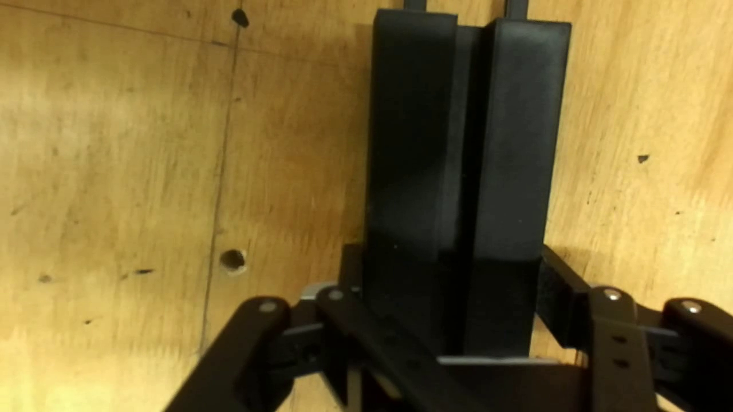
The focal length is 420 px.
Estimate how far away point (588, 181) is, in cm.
16.9
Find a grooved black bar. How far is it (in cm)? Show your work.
Pixel: (413, 52)
Edges: (367, 178), (442, 181)
Size in the image = √((442 − 367)² + (181 − 178)²) = 75 px
Real size ≈ 2.5 cm
Depth = focal length × real size / size in the image = 420 × 2.5 / 75 = 14.0 cm
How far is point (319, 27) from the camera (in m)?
0.15
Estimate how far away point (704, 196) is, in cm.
17.3
